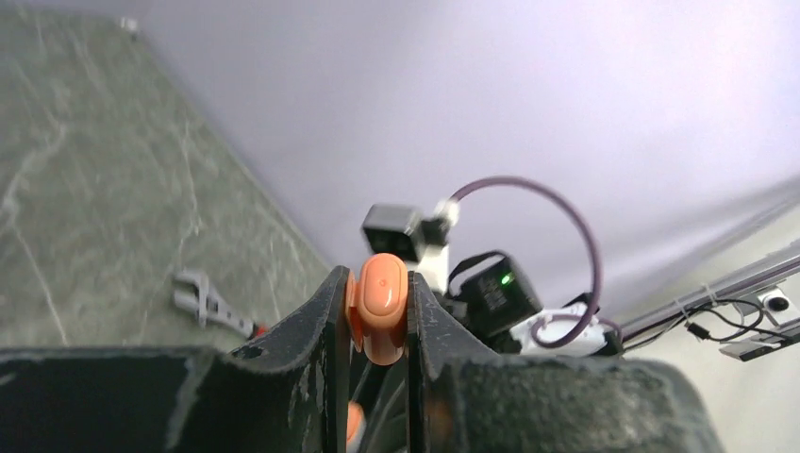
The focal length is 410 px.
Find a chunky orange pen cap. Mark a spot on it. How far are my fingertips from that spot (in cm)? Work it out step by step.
Where the fingertips would meet: at (382, 277), depth ≈ 14.9 cm
Chunky orange pen cap: at (387, 276), depth ≈ 12.0 cm
Ahead = object depth − fingertip depth = 12.0 − 14.9 = -2.9 cm
Right of the fingertips ≈ 0.3 cm
Down from the fingertips ≈ -0.4 cm
Distance = √(ahead² + right² + down²) = √((-2.9)² + 0.3² + (-0.4)²) = 2.9 cm
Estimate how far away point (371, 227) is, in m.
0.298
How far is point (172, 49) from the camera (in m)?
0.766
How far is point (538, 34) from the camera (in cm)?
63.8
